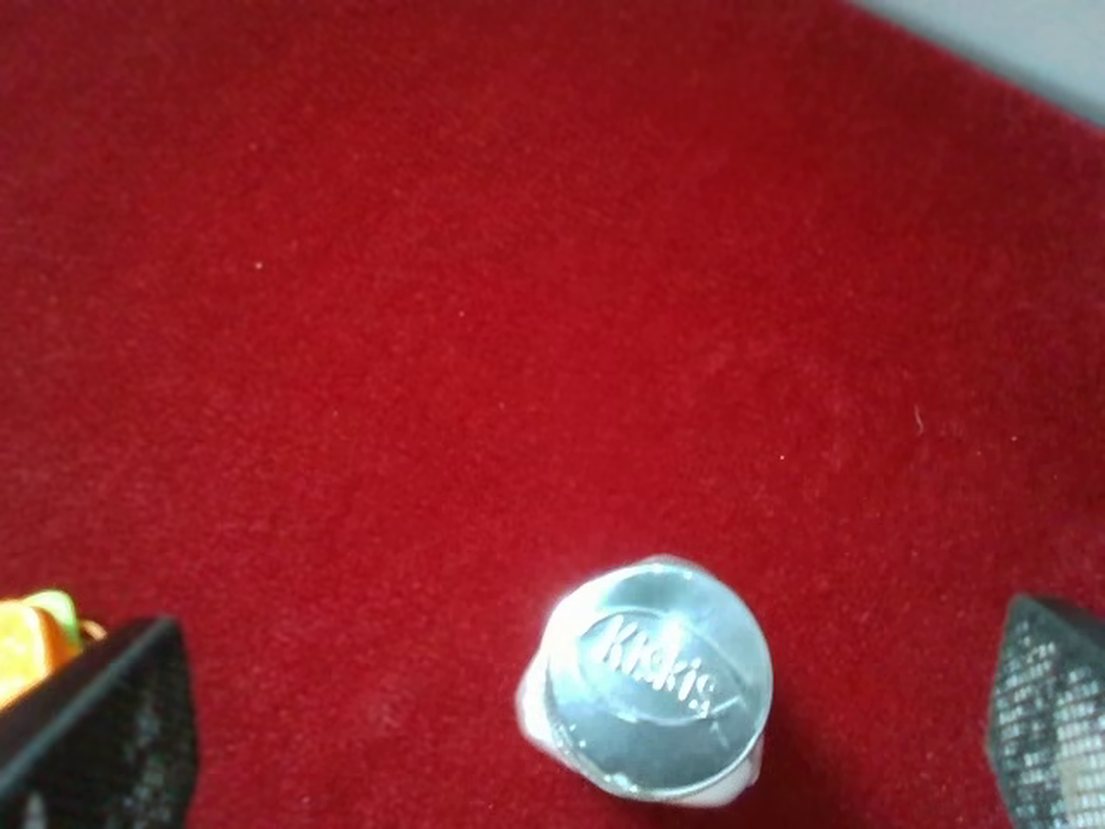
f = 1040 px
Query: Planning a pinch grasp on the silver cap near (658, 681): how wide is it?
Result: 0.030 m
Query: What distance separates the silver cap near (658, 681) from the camera?
a) 0.076 m
b) 0.043 m
c) 0.136 m
Result: c
